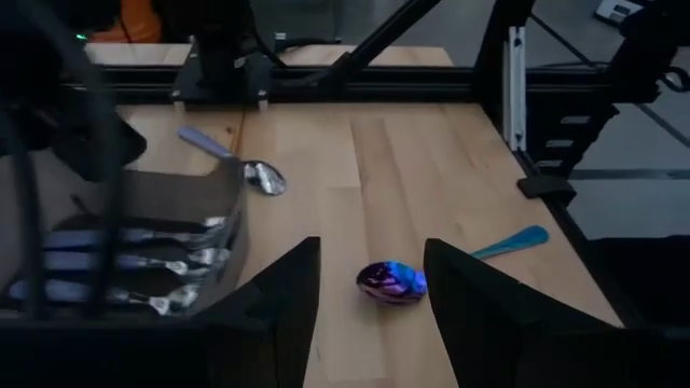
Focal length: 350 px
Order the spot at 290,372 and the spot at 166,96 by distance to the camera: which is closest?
That's the spot at 290,372.

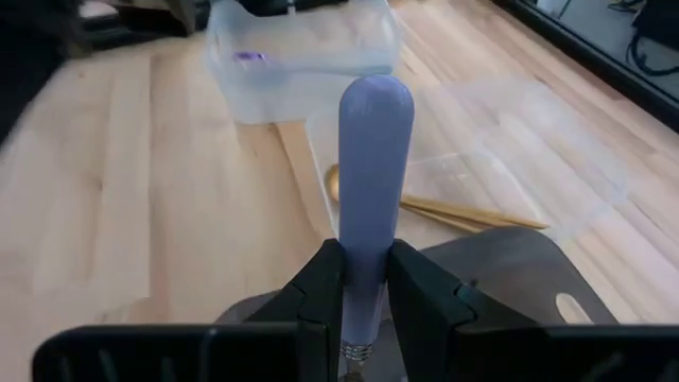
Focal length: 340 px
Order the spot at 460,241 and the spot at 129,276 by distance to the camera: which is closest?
That's the spot at 460,241.

